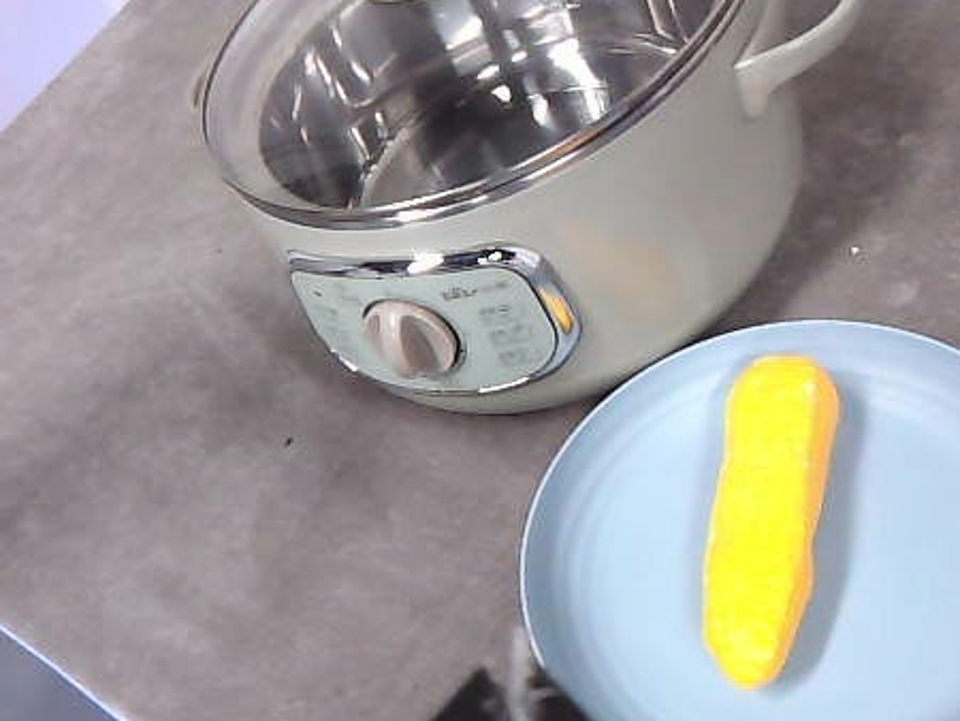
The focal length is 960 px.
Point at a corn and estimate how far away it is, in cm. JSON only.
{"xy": [771, 523], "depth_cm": 33.6}
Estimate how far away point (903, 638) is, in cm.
33.5
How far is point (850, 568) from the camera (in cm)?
35.4
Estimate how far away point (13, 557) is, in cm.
51.8
